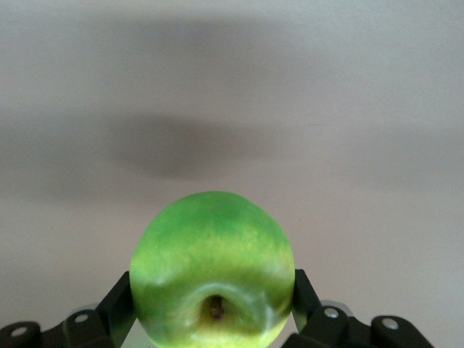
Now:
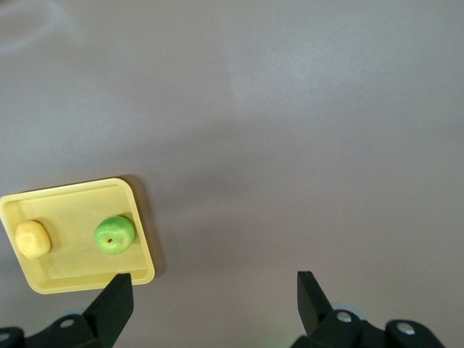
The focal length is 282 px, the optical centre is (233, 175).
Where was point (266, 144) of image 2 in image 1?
[136, 78]
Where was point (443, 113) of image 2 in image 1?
[452, 104]
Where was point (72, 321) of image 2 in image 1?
on the gripper
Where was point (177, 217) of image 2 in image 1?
out of view
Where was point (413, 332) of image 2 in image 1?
on the gripper
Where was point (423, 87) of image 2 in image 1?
[442, 44]
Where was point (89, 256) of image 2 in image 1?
out of view
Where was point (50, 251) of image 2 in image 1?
out of view
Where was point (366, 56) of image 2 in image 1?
out of view
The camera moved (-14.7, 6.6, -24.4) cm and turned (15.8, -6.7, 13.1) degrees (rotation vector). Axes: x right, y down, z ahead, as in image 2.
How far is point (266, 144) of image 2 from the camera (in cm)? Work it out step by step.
Match in image 1: (136, 78)
Lens distortion: small
Without the rotation = (136, 78) rotated by (-15.8, 6.7, -13.1) degrees = (166, 179)
Shift in x = 166 - 266 = -100 px
Pixels from centre = 166 - 233 = -67 px
Depth = (focal length * move right - pixels from centre * move ahead) / shift = (282 * (-14.7) - (-67) * (-24.4)) / (-100) = (-4145.4 - 1634.8) / (-100) = -5780.2 / (-100) = 57.8 cm
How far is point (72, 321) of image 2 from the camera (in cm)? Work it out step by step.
Match in image 1: it moves with the camera, so can't triangulate
Depth by eye: about 10.4 cm
